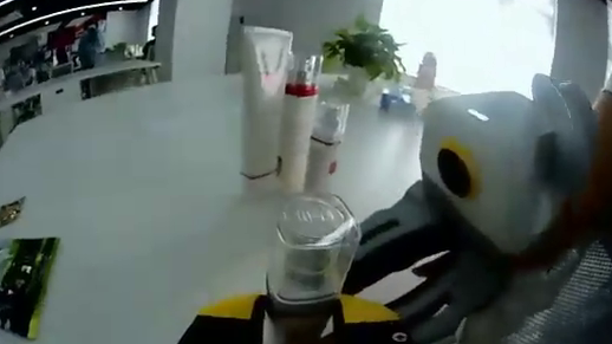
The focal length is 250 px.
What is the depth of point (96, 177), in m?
0.277
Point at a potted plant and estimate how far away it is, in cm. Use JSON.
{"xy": [363, 47], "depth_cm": 90.5}
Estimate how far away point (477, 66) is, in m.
1.551
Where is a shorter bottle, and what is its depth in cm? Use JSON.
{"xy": [331, 112], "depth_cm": 23.8}
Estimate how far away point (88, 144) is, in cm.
35.8
